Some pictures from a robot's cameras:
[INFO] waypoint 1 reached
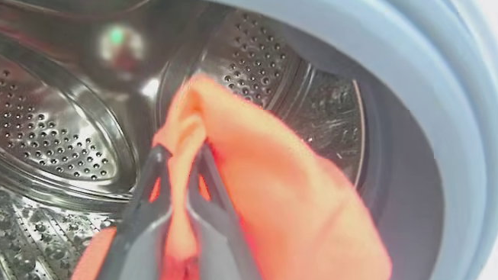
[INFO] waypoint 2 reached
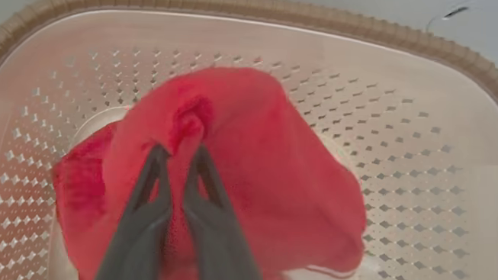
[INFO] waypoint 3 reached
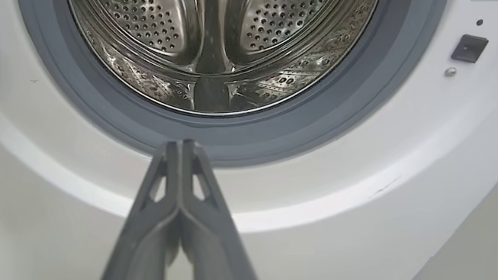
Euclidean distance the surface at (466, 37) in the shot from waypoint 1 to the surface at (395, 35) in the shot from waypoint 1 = 0.024 m
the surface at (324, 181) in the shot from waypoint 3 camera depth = 0.420 m
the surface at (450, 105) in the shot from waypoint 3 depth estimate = 0.371 m
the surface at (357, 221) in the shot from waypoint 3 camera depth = 0.431 m
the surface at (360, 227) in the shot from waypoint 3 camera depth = 0.438 m
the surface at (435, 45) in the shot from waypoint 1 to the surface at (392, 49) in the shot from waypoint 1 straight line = 0.015 m
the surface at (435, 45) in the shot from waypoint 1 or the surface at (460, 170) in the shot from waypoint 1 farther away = The surface at (460, 170) in the shot from waypoint 1
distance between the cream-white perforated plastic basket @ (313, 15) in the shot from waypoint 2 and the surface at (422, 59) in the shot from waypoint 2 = 0.068 m
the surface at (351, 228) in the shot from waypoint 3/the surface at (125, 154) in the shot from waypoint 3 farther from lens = The surface at (351, 228) in the shot from waypoint 3
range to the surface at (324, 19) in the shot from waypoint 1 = 0.107 m
